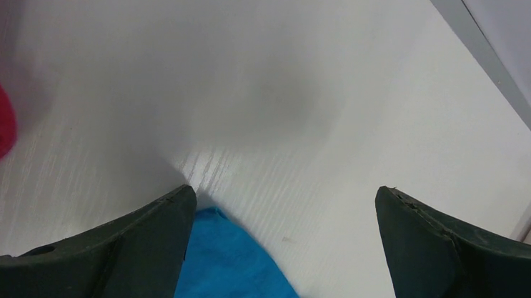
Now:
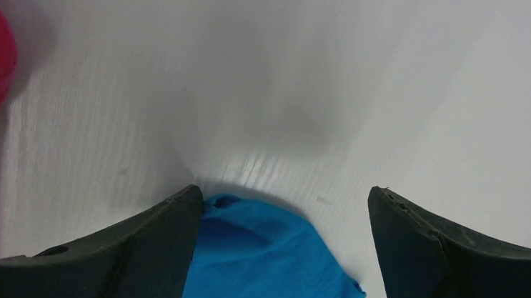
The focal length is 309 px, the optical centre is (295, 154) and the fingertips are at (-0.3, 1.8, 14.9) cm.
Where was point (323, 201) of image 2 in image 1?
[288, 240]
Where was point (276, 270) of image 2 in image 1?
out of view
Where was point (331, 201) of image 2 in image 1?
[295, 241]
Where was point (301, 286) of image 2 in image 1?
out of view
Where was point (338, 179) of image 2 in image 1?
[302, 219]
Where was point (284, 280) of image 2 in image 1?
out of view
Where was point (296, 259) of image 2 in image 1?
[259, 295]
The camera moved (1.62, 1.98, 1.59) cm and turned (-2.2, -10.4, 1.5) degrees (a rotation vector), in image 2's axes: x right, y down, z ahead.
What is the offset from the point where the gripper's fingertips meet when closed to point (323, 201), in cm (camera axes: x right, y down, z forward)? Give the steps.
Match in image 1: (288, 240)
Lens distortion: small
Corrected for the turn = (288, 240) rotated by (2.2, 10.4, -1.5) degrees = (346, 228)
Disparity in y = 228 − 201 = 27 px
Pixels from centre = 228 − 154 = 74 px
Depth = (focal length × move down − pixels from centre × move ahead) ÷ disparity = (309 × 1.98 − 74 × 1.59) ÷ 27 = (611.82 − 117.66) ÷ 27 = 494.16 ÷ 27 = 18.3 cm
Right of the camera = (x − centre x) × depth ÷ focal length = (323 − 295) × 18.3 ÷ 309 = 1.7 cm
Down from the camera = (y − centre y) × depth ÷ focal length = (201 − 154) × 18.3 ÷ 309 = 2.8 cm
From the fingertips = (right, down, depth) − fingertips = (1.7, 2.8, 18.3) − (-0.3, 1.8, 14.9) = (2.0, 1.0, 3.4) cm
Would the fingertips close on that exact spot? no
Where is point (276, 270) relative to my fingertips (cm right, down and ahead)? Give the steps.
Match in image 1: out of view, so can't triangulate
Estimated depth ≈ 18.9 cm
Right of the camera = (x − centre x) × depth ÷ focal length = (276 − 295) × 18.9 ÷ 309 = -1.2 cm
Down from the camera = (y − centre y) × depth ÷ focal length = (270 − 154) × 18.9 ÷ 309 = 7.1 cm
From the fingertips = (right, down, depth) − fingertips = (-1.2, 7.1, 18.9) − (-0.3, 1.8, 14.9) = (-0.9, 5.3, 4.0) cm
Would the fingertips close on that exact spot? no
